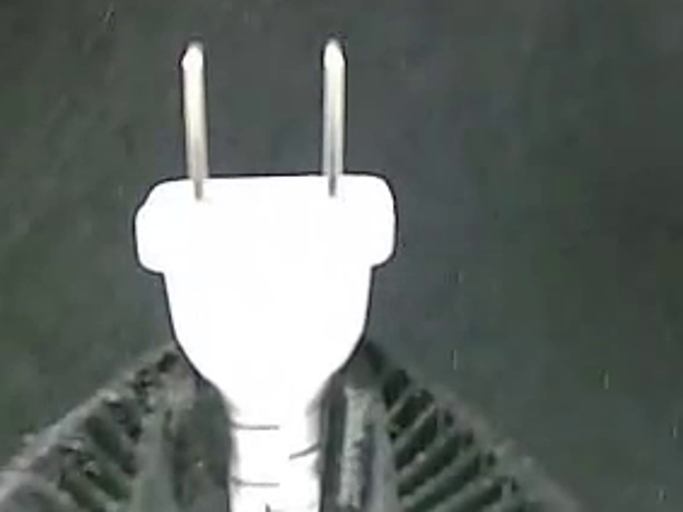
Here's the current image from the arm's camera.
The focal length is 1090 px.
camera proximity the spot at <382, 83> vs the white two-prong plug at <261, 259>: the white two-prong plug at <261, 259>
